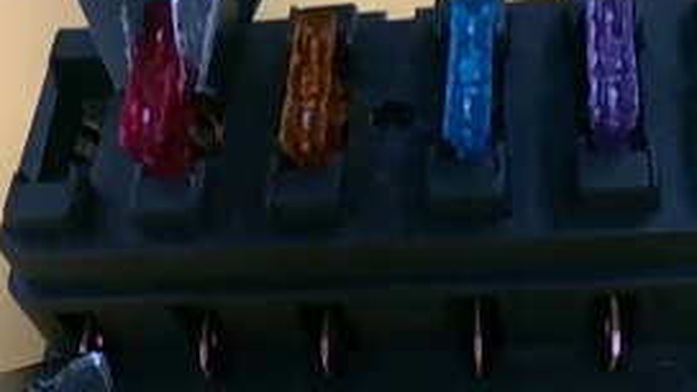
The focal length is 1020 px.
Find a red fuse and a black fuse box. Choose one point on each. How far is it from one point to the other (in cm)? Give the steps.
Red fuse: at (157, 111), depth ≈ 10.9 cm
Black fuse box: at (380, 285), depth ≈ 11.4 cm
Gap in the image plane ≈ 3.1 cm
Depth gap = 11.4 − 10.9 = 0.5 cm
Straight-line distance = √(gap in the image plane² + depth gap²) = √(3.1² + 0.5²) = 3.1 cm
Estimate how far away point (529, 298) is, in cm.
11.4
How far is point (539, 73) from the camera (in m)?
0.12
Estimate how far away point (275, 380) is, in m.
0.13
